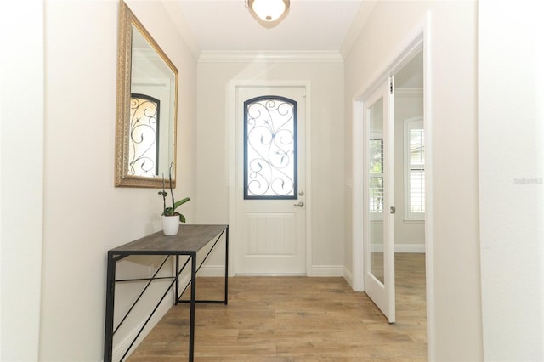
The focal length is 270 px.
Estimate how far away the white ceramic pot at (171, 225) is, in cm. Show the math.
Edge pixels: (171, 215), (171, 235)
Real size ≈ 14.3 cm
Apparent size = 235 - 215 = 20 px
Distance = focal length · real size / apparent size = 270 · 14.3 / 20 = 193.1 cm
